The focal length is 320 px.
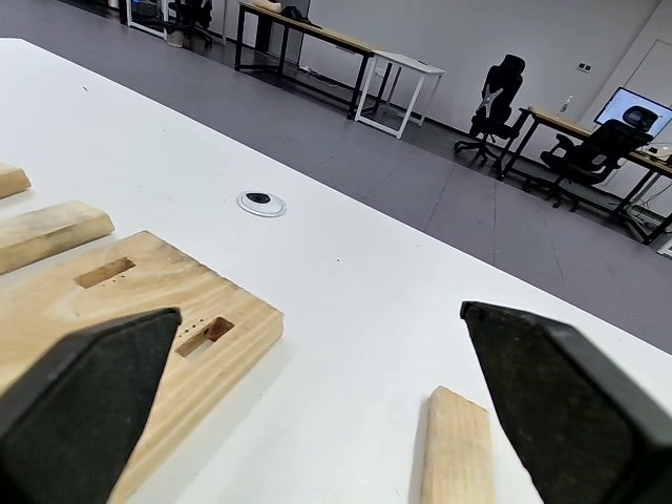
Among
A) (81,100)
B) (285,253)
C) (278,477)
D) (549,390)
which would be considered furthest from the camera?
(81,100)

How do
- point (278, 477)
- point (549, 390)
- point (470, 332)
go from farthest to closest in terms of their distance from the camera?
point (278, 477) > point (470, 332) > point (549, 390)

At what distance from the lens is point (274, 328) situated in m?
0.212

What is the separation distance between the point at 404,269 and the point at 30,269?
0.317m

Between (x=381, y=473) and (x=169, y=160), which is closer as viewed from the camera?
(x=381, y=473)

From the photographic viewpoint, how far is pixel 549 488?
63 millimetres

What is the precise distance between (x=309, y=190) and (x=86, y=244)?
24.9 cm

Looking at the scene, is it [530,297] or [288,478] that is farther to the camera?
[530,297]

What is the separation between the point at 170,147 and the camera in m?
0.411

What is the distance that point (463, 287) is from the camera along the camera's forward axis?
35.5 cm

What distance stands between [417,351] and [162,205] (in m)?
0.283

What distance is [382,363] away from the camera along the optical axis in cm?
24.2

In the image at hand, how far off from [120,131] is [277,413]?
0.418 m

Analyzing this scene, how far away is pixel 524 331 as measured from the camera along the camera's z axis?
71mm

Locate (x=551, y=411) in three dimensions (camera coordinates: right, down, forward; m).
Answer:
(0.044, 0.026, 0.063)

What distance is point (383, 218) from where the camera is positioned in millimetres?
417

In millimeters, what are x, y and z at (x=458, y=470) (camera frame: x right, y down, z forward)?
(70, 107, 177)

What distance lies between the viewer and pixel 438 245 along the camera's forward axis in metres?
0.405

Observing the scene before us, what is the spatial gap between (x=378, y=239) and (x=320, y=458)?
251 mm

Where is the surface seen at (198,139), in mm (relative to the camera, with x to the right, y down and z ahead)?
(-186, -194, 448)

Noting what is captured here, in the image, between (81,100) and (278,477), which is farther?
(81,100)

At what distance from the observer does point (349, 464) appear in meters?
0.183

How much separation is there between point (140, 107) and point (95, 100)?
5.9cm
